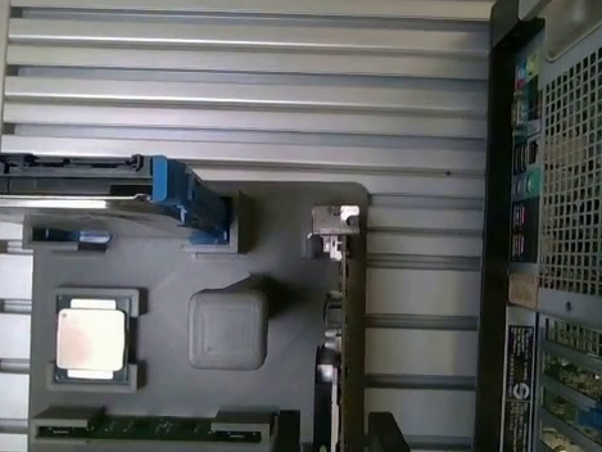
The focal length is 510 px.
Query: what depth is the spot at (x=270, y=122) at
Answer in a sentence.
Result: Measured from the camera, the spot at (x=270, y=122) is 33.9 cm away.
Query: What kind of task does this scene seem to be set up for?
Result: It looks like a robot is being set up to handle computer parts, perhaps to assemble or take apart a PC.
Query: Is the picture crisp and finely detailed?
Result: No, it is somewhat soft and grainy, so fine details are hard to make out.
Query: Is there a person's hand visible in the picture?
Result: No, there is no person's hand in view.
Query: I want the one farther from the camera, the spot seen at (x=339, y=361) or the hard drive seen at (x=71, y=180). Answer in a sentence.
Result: When the spot seen at (x=339, y=361) and the hard drive seen at (x=71, y=180) are compared by camera distance, the farther is the spot seen at (x=339, y=361).
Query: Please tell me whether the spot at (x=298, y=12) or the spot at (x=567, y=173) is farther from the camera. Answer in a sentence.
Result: Of the spot at (x=298, y=12) and the spot at (x=567, y=173), the one farther from the camera is the spot at (x=298, y=12).
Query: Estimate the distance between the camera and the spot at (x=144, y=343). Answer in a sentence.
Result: From the viewpoint of this photo, the spot at (x=144, y=343) is 32.3 cm away.
